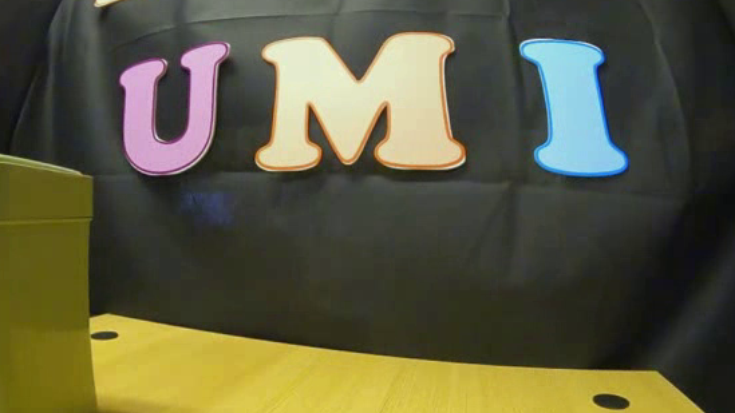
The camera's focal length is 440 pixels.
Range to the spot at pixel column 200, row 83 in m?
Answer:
~0.801 meters
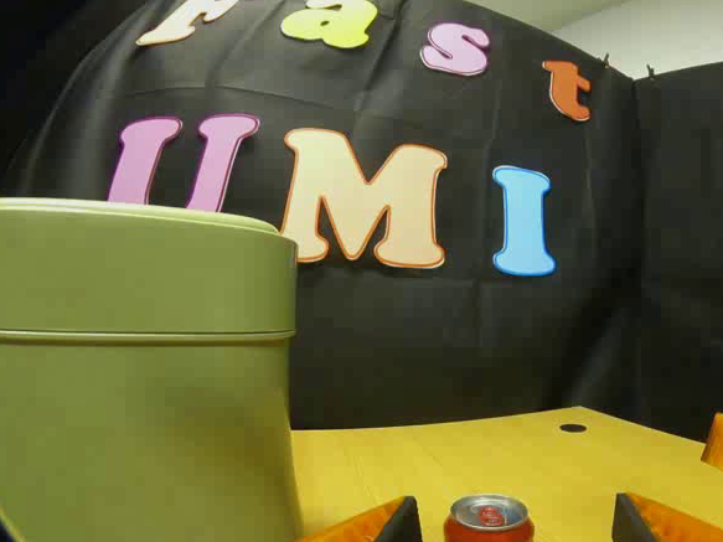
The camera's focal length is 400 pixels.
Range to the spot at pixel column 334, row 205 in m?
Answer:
~0.738 meters
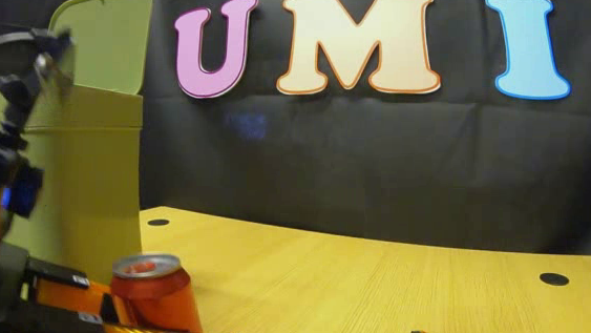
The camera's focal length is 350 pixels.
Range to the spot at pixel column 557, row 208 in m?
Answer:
~0.539 meters
